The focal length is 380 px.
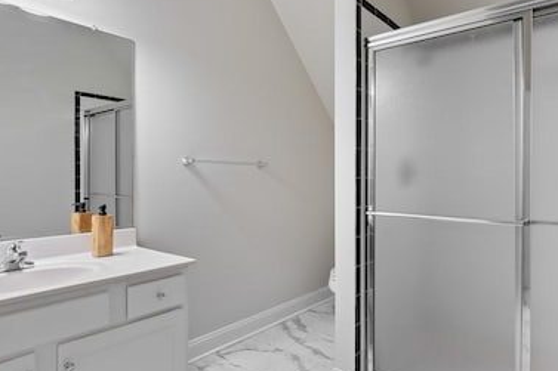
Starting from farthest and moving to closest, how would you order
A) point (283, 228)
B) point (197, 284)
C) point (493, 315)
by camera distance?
1. point (283, 228)
2. point (197, 284)
3. point (493, 315)

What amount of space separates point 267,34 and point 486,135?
179cm

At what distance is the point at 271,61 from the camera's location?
2.79 meters

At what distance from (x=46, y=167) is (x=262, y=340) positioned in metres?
1.70

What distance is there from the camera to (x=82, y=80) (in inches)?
76.5

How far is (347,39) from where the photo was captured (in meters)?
1.87

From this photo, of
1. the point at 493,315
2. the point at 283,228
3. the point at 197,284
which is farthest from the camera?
the point at 283,228

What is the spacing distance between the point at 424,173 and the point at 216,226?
54.5 inches

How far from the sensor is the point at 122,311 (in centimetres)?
153

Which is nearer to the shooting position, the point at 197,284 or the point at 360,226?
the point at 360,226

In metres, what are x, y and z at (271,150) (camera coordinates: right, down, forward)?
(-0.03, -0.27, 2.85)

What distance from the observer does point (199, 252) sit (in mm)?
2432

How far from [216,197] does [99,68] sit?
0.98 m

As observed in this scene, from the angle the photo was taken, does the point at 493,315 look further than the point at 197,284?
No

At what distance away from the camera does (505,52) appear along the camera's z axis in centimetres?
144

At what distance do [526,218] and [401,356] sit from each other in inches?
35.7

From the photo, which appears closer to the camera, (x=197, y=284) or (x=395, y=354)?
(x=395, y=354)

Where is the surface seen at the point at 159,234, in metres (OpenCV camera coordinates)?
(-0.66, 0.27, 2.24)

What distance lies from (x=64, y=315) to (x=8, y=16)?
127 cm

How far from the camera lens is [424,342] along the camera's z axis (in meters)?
1.74

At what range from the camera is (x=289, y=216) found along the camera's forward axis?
3.06m

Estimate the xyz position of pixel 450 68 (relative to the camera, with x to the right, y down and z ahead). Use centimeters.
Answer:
(77, -52, 160)

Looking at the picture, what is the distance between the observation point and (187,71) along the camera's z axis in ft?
7.60
